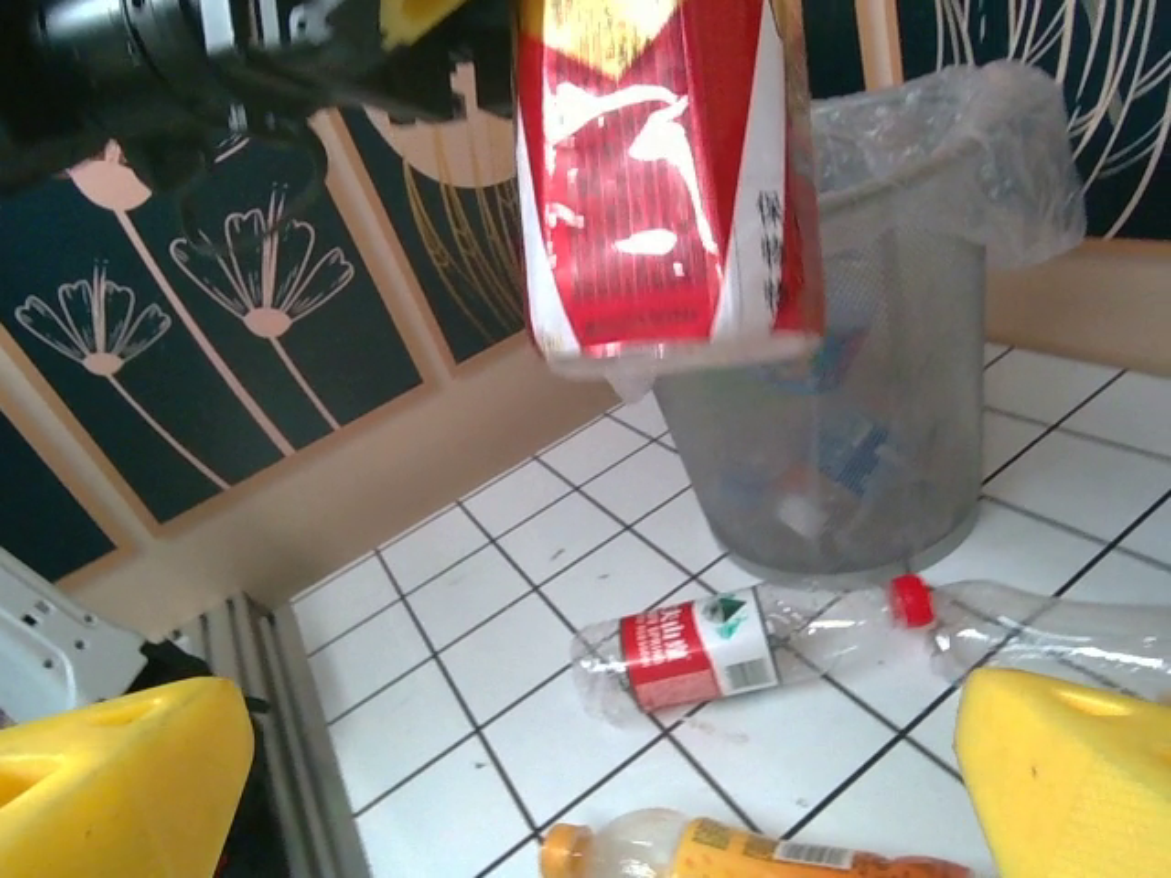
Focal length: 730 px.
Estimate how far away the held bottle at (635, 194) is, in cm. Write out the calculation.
Physical size ≈ 6.5 cm
Endpoints: (520, 204), (812, 181)
Size in the image = √((812 − 520)² + (204 − 181)²) = 293 px
Distance from the camera = focal length × physical size / size in the image = 730 × 6.5 / 293 = 16.2 cm
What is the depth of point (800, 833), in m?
0.38
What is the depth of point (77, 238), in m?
0.63
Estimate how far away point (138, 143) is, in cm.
24.3
